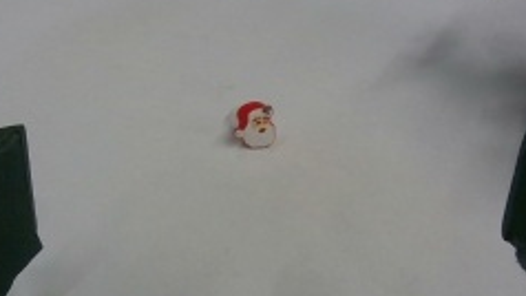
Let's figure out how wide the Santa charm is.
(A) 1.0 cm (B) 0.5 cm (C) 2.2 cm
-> (C)
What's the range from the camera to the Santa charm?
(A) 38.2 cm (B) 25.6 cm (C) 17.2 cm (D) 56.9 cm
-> (B)
